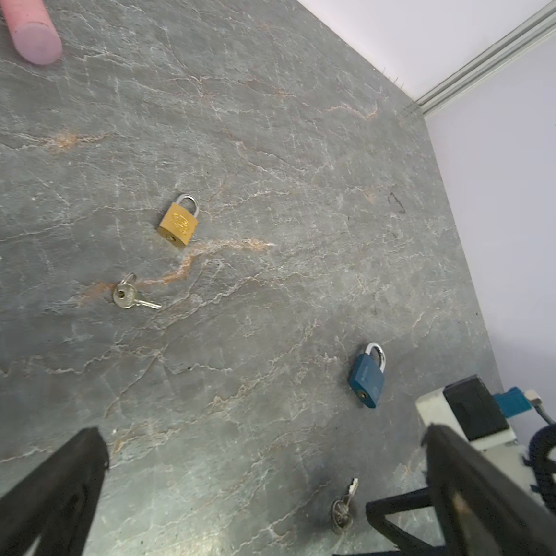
Along the direction of approach, how far does the brass padlock at pixel (180, 223) lie ahead of the tips?
1: 110.6 cm
2: 17.3 cm
3: 32.1 cm
4: 59.6 cm
2

What's the forward offset of the blue padlock at pixel (365, 381) from the fingertips along the tool axis?
1: 70.2 cm
2: 17.4 cm
3: 34.9 cm
4: 8.6 cm
2

Is the arm lined up on the brass padlock at pixel (180, 223), give or take 2.7 cm?
1: No
2: Yes
1

For the blue padlock at pixel (365, 381), what's the left/right correction for the gripper?
1: 10.8 cm to the right
2: 10.8 cm to the left
1

